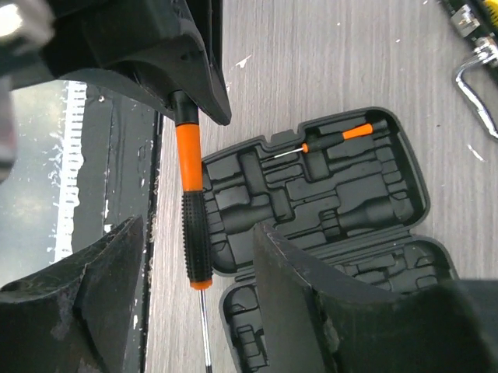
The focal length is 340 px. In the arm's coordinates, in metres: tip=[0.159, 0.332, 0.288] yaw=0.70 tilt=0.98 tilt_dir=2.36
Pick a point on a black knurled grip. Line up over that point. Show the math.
Black knurled grip: at (195, 223)
Where the gripper would land: (199, 225)
Error right in the picture ≈ -0.002 m
Error up in the picture ≈ 0.001 m
Picture right, in the arm's axes = (cos(yaw), sin(yaw)) = (cos(0.70), sin(0.70)) = (0.765, 0.644)
Picture up, in the arm's axes = (-sin(yaw), cos(yaw)) = (-0.644, 0.765)
Move = error right · picture right + error up · picture up = -0.002 · (0.765, 0.644) + 0.001 · (-0.644, 0.765) = (-0.002, -0.001) m
Goal = tip + move = (0.159, 0.332) + (-0.002, -0.001) = (0.157, 0.331) m
Length of the move = √((-0.002)² + (-0.001)²) = 0.002 m
Lined up before the move (within 0.02 m)? 0.002 < 0.02, so yes
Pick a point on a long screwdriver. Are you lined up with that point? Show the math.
Long screwdriver: at (186, 112)
Where the gripper would land: (199, 225)
Error right in the picture ≈ -0.006 m
Error up in the picture ≈ 0.053 m
Picture right, in the arm's axes = (cos(yaw), sin(yaw)) = (cos(0.70), sin(0.70)) = (0.765, 0.644)
Picture up, in the arm's axes = (-sin(yaw), cos(yaw)) = (-0.644, 0.765)
Move = error right · picture right + error up · picture up = -0.006 · (0.765, 0.644) + 0.053 · (-0.644, 0.765) = (-0.039, 0.037) m
Goal = tip + move = (0.159, 0.332) + (-0.039, 0.037) = (0.120, 0.369) m
Length of the move = √((-0.039)² + 0.037²) = 0.054 m
Lined up (within 0.02 m)? 0.054 ≥ 0.02, so no
